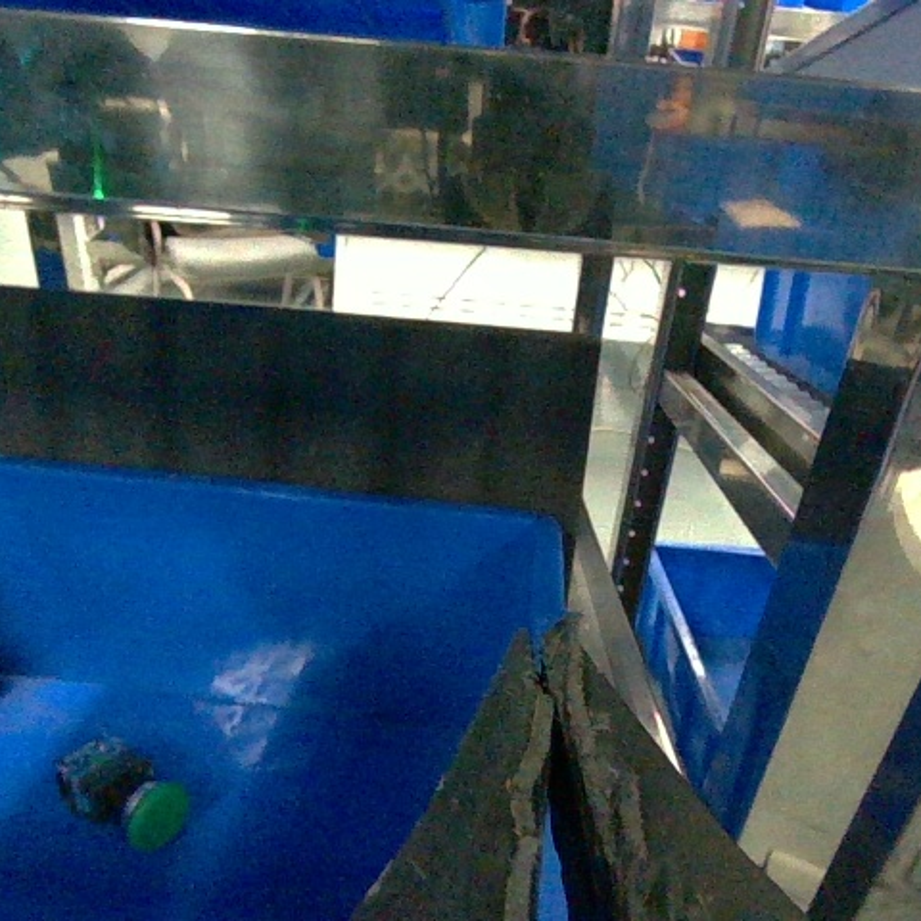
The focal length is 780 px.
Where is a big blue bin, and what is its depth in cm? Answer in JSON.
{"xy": [294, 647], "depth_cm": 52.4}
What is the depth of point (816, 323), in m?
0.85
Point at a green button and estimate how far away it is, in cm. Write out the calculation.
Pixel: (158, 810)
Edges: (157, 783), (157, 849)
Span in pixels = 849 - 783 = 66 px
Real span ≈ 3.8 cm
Depth = focal length * real span / span in pixels = 780 * 3.8 / 66 = 44.9 cm
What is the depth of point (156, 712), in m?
0.53
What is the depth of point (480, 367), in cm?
46.7
